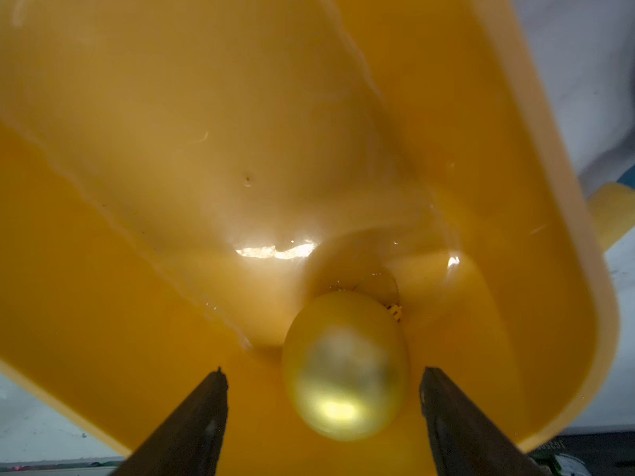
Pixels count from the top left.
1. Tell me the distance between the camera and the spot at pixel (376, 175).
~12.1 cm
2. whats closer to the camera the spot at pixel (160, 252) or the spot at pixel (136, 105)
the spot at pixel (136, 105)
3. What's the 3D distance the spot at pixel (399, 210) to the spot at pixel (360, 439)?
~9.8 cm
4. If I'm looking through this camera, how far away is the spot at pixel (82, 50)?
~10.5 cm
